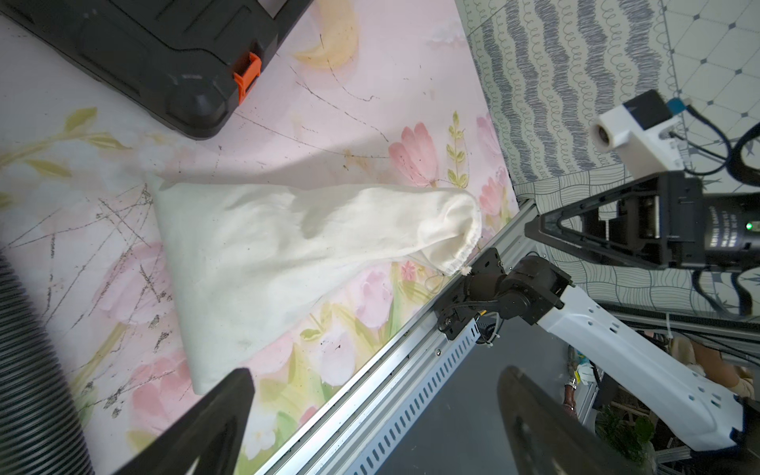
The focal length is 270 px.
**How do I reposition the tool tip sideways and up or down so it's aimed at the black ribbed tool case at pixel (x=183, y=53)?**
6.1 in to the left and 4.4 in up

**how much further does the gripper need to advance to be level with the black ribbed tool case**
approximately 7.5 in

